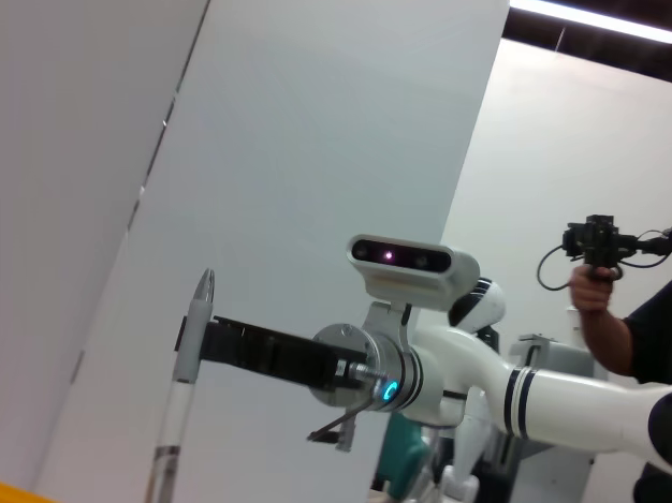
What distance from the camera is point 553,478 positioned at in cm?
194.3

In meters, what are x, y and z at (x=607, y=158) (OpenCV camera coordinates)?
(1.034, -0.357, 2.534)

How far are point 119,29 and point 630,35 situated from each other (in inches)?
114.72

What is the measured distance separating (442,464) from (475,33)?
4.600 feet

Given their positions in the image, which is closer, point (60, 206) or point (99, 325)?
point (60, 206)

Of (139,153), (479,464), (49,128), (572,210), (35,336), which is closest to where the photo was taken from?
(49,128)

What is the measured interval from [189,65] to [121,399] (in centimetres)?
44.6

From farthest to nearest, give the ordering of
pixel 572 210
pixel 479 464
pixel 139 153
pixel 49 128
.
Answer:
pixel 572 210 > pixel 479 464 > pixel 139 153 > pixel 49 128

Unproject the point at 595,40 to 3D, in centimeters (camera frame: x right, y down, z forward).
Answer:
(118.0, -96.6, 302.7)

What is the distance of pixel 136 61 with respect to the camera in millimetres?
742

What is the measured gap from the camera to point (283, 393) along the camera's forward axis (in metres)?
0.822

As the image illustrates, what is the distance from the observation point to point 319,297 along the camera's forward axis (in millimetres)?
838

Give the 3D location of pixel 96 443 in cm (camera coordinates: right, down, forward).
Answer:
(-30.1, 24.2, 82.4)

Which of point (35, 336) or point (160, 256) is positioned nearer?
point (35, 336)

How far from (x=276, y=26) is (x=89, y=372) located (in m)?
0.517

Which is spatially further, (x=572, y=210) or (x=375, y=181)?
(x=572, y=210)

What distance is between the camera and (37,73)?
0.575m

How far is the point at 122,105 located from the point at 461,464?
1.464m

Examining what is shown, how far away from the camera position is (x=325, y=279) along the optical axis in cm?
84.0

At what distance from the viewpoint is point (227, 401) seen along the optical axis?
2.702 ft

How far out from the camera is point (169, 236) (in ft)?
2.814

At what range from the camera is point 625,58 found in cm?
301.0

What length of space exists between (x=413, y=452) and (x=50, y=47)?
126.1 centimetres
